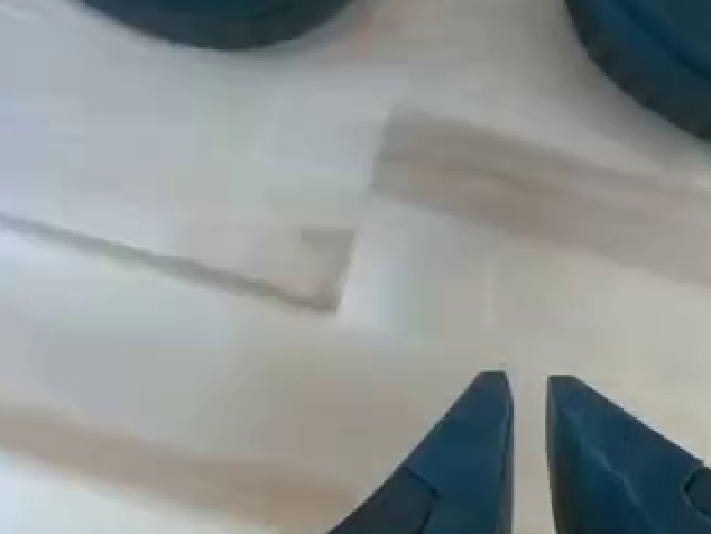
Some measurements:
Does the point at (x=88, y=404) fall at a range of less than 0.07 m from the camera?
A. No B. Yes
A
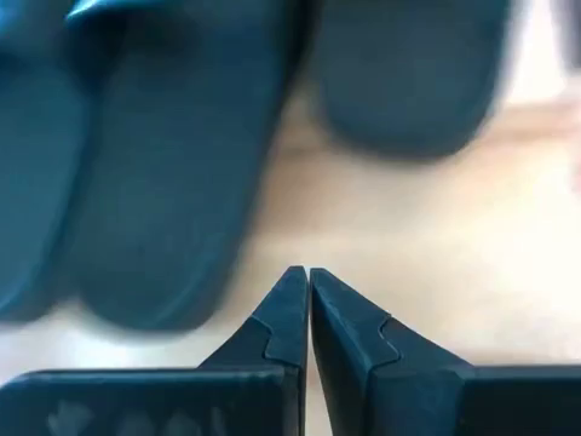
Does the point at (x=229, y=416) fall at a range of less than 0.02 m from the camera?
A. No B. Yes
A
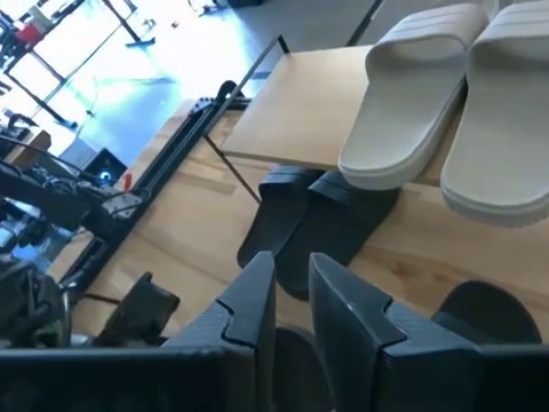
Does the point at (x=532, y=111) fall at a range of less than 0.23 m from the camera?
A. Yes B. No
B
